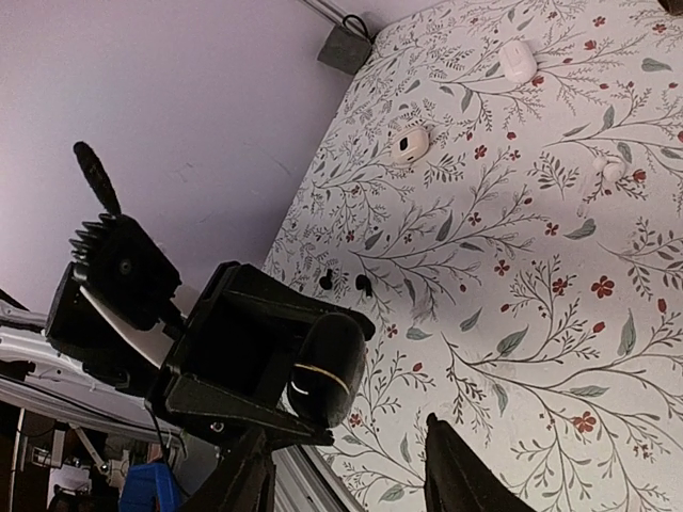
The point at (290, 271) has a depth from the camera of 58.4 cm.
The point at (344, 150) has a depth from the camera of 59.8 cm.
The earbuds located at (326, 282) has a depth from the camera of 47.7 cm.
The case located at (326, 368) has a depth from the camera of 12.4 cm.
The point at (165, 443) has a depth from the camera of 71.8 cm.
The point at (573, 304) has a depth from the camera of 23.0 cm.
